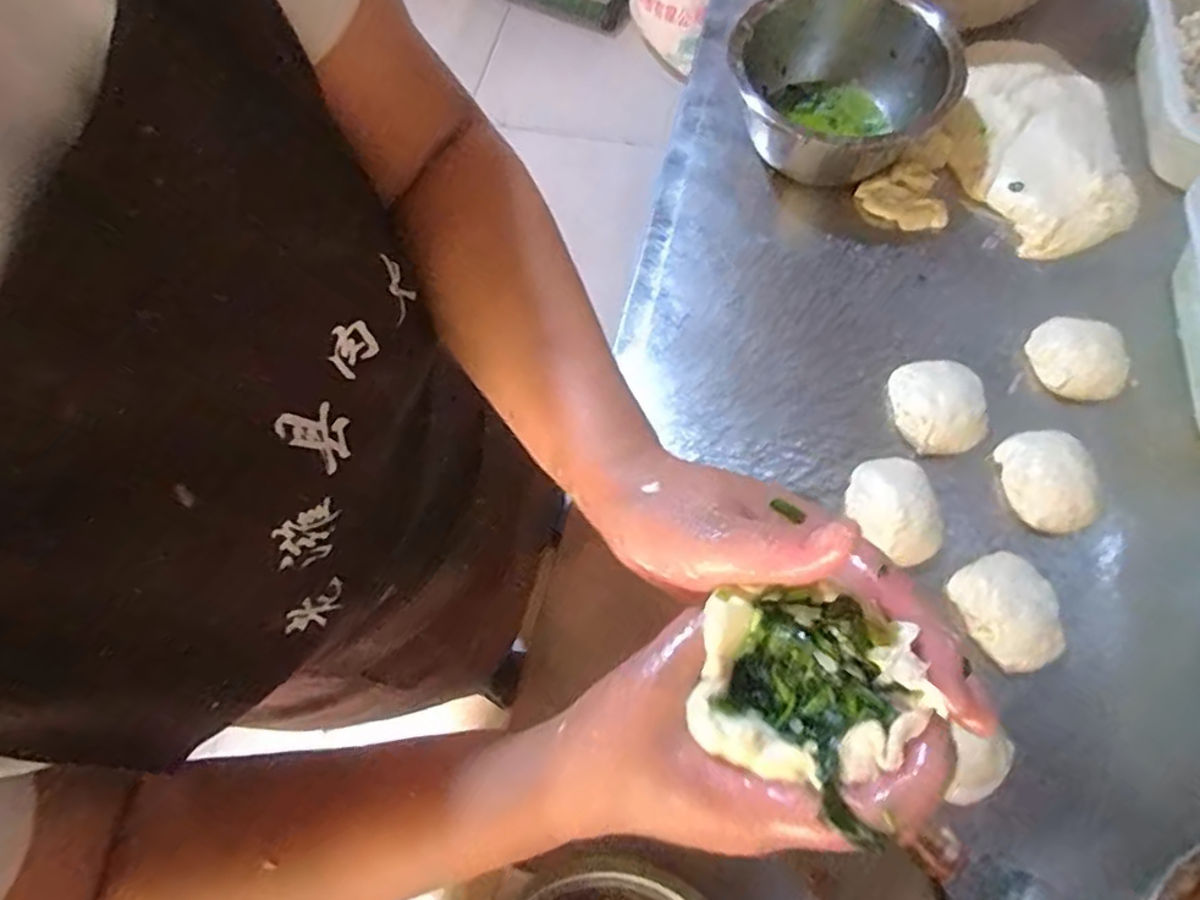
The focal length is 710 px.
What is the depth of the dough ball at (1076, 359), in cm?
56.6
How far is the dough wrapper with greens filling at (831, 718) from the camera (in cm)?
23.9
